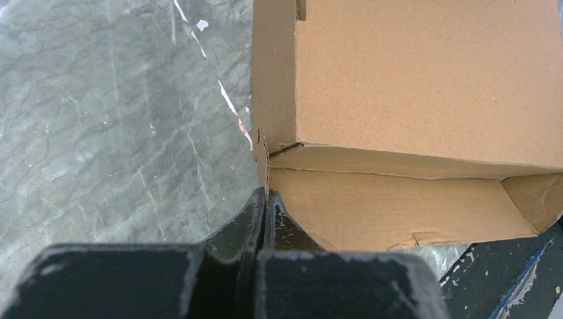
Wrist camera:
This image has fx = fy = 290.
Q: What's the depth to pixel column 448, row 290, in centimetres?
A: Somewhere near 24 cm.
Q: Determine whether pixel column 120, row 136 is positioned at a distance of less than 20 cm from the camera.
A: Yes
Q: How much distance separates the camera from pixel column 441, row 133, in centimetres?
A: It's 17 cm away.
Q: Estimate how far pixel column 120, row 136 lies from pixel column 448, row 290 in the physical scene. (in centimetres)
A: Roughly 27 cm.
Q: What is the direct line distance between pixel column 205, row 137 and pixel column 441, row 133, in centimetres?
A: Straight line: 14 cm.
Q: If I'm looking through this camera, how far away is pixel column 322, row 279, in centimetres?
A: About 3 cm.
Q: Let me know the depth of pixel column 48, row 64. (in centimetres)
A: It's 15 cm away.
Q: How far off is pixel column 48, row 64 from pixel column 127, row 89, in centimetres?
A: Roughly 4 cm in a straight line.
